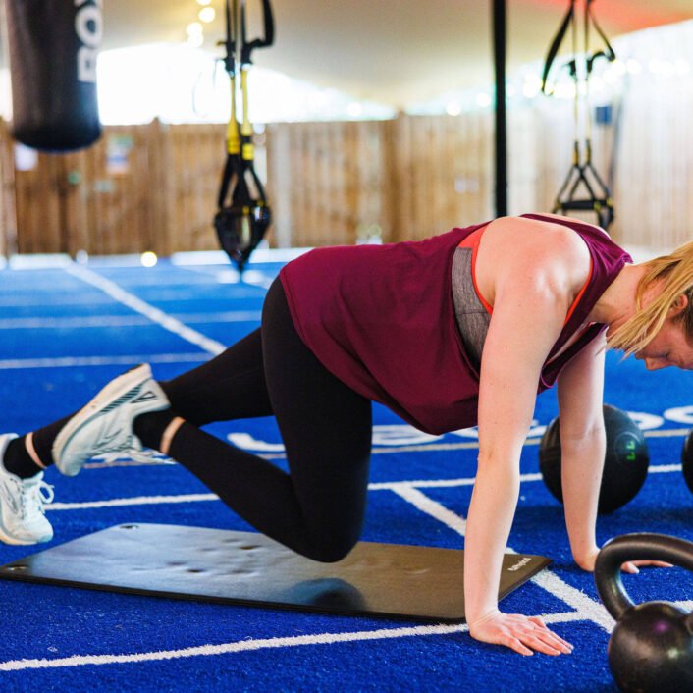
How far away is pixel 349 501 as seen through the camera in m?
2.47

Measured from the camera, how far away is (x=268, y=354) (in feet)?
8.23

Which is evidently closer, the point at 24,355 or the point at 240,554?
the point at 240,554

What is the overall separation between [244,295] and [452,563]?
28.1 feet

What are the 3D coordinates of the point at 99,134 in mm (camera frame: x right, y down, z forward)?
(-1114, -954, 5008)

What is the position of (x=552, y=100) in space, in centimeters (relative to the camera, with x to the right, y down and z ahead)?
(301, -360, 1625)

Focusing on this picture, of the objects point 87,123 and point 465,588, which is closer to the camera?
point 465,588

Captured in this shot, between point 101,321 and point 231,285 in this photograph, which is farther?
point 231,285

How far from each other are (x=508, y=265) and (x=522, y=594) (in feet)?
2.70

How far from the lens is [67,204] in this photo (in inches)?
677

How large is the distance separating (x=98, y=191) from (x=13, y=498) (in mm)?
15076

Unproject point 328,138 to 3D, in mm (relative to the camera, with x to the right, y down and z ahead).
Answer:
(-291, -3325, 17781)

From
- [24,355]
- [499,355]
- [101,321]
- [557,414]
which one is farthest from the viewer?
[101,321]

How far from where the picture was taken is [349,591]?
254cm

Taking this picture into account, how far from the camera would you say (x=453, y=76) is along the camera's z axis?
1650 centimetres

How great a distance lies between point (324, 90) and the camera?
1864cm

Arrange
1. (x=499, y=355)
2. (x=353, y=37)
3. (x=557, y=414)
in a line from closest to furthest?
(x=499, y=355) < (x=557, y=414) < (x=353, y=37)

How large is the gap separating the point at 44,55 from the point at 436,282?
3074 millimetres

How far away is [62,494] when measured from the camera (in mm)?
3604

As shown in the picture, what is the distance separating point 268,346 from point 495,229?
60cm

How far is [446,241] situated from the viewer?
231cm

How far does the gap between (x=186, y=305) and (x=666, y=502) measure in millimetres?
7395

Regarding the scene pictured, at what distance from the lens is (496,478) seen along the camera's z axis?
209cm
